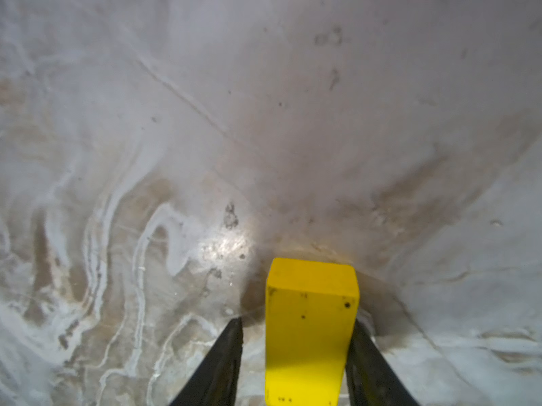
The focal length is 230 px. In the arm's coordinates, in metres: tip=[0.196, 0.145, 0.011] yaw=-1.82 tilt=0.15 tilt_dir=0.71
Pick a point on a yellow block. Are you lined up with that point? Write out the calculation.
Yellow block: at (313, 291)
Spot straight below the gripper: (295, 331)
Gap right in the picture: about 0.007 m
Gap up in the picture: about 0.031 m
Picture right, in the arm's axes = (cos(yaw), sin(yaw)) = (cos(-1.82), sin(-1.82)) = (-0.247, -0.969)
Picture up, in the arm's axes = (-sin(yaw), cos(yaw)) = (0.969, -0.247)
Move = gap right * picture right + gap up * picture up = 0.007 * (-0.247, -0.969) + 0.031 * (0.969, -0.247) = (0.028, -0.014) m
Goal = tip + move = (0.196, 0.145) + (0.028, -0.014) = (0.224, 0.131) m
Distance to move = sqrt(0.028^2 + (-0.014)^2) = 0.031 m
Lined up (within 0.02 m)? 0.031 >= 0.02, so no
